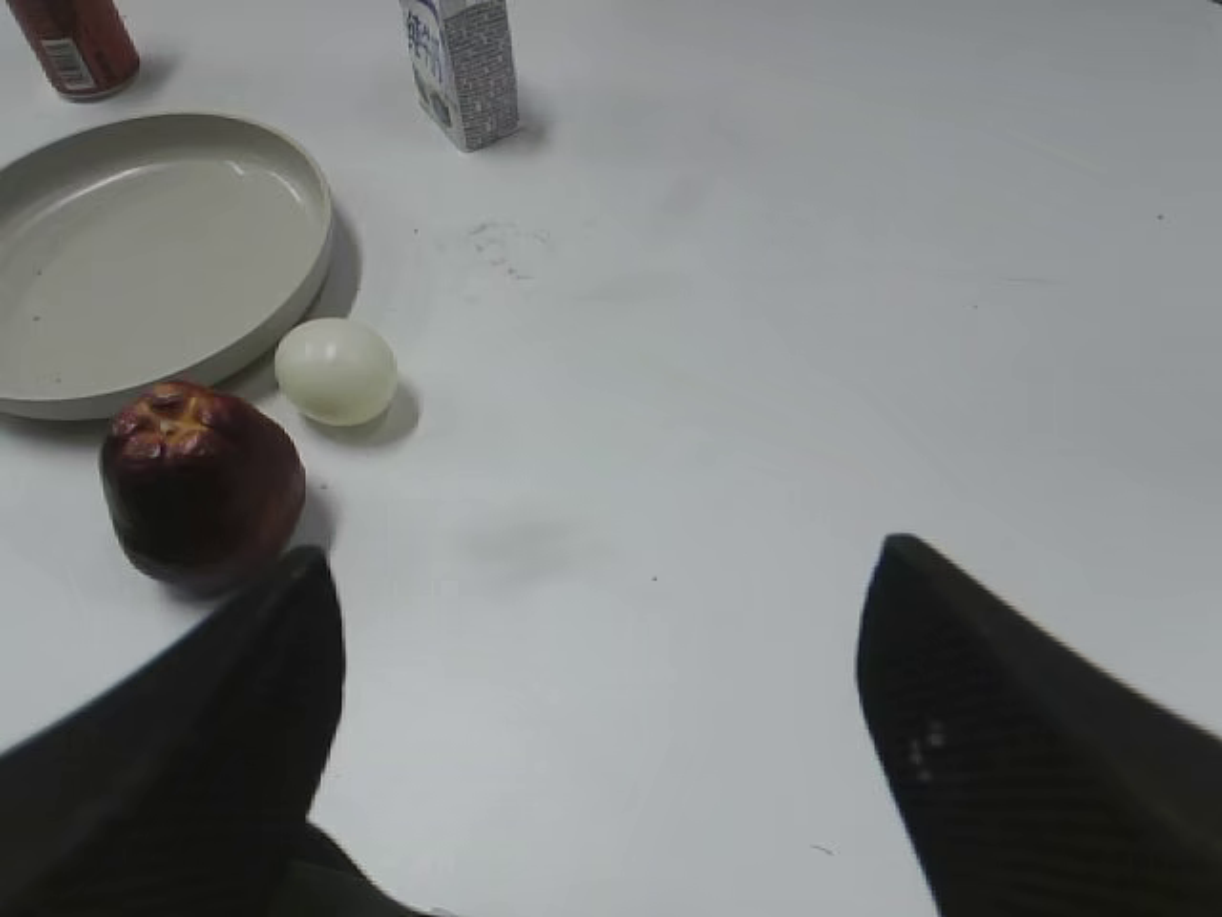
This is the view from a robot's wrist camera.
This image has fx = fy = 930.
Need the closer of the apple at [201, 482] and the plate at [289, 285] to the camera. The apple.
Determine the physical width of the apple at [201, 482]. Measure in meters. 0.070 meters.
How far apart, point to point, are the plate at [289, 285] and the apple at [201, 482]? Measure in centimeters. 16.5 centimeters.
